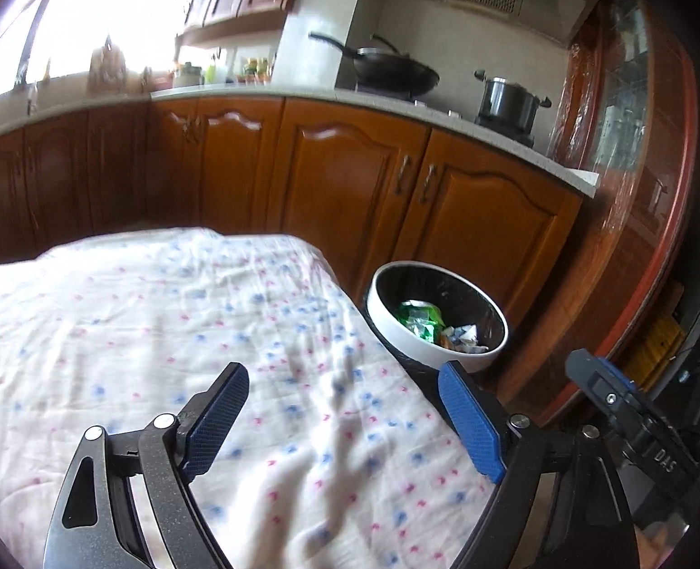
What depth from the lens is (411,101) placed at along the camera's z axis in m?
0.745

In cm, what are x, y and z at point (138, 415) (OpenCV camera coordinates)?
(-16.7, 10.3, 15.6)

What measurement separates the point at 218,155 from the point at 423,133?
0.753 meters

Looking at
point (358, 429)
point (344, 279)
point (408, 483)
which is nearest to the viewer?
point (408, 483)

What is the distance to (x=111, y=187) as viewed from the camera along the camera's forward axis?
0.958 metres

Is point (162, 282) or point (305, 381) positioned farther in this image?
point (162, 282)

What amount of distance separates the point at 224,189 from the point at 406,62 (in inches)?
31.89

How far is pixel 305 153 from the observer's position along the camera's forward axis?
77.9 cm

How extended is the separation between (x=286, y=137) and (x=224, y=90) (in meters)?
0.351

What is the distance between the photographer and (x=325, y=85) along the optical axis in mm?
922

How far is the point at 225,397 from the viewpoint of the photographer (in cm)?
8.6

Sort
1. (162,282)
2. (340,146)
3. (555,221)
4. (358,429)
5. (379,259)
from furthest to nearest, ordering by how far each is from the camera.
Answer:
(379,259)
(340,146)
(555,221)
(162,282)
(358,429)

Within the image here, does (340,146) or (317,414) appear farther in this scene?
(340,146)

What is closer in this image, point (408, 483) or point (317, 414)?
point (408, 483)

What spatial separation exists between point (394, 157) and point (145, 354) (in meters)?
0.704

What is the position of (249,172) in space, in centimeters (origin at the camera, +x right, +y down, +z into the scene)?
(-35.1, -39.6, 88.4)

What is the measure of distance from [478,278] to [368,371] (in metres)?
0.602

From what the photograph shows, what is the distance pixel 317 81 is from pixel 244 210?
2.033ft

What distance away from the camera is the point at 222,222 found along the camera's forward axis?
1034 millimetres

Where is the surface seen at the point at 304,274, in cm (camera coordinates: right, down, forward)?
(-6.1, -1.3, 37.6)

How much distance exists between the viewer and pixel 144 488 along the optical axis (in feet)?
0.367

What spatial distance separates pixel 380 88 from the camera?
2.596ft

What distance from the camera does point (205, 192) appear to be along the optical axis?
3.288ft
